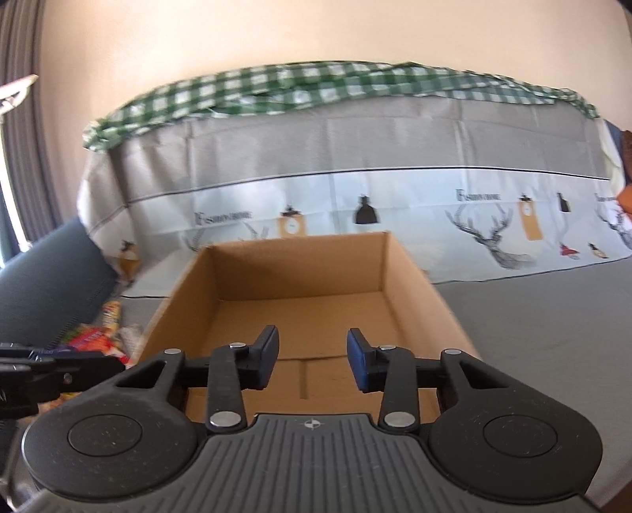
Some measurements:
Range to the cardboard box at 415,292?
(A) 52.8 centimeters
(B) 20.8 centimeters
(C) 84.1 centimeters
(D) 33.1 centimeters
D
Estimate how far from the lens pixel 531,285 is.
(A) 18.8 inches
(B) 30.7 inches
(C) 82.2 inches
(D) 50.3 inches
A
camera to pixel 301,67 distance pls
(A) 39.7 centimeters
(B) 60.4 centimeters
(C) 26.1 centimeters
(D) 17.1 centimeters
B
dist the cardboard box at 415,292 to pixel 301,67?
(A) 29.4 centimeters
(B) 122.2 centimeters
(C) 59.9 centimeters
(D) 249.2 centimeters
C
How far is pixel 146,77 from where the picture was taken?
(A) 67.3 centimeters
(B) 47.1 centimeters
A
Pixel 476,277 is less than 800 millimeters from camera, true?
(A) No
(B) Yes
B
